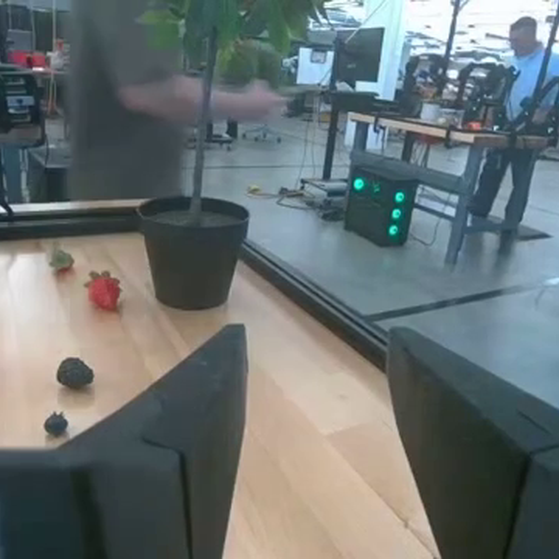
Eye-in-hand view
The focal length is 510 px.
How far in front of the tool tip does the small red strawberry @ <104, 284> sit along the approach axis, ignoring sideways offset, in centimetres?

38.1 centimetres.

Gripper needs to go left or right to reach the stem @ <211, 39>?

Left for the stem @ <211, 39>.

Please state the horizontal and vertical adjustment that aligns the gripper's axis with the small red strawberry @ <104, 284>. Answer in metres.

Move the gripper 0.179 metres left and 0.129 metres down.

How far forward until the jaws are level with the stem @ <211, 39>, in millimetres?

410 millimetres forward.

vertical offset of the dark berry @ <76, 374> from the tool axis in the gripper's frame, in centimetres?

The up/down offset of the dark berry @ <76, 374> from the tool axis, in the gripper frame, is 14.8 centimetres down.

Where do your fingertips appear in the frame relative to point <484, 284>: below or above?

The fingertips appear below point <484, 284> in the frame.

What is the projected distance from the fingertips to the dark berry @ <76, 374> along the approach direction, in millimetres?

Close to 239 millimetres.

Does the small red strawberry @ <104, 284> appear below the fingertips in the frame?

No.

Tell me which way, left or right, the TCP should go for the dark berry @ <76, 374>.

Going by the photo, left.

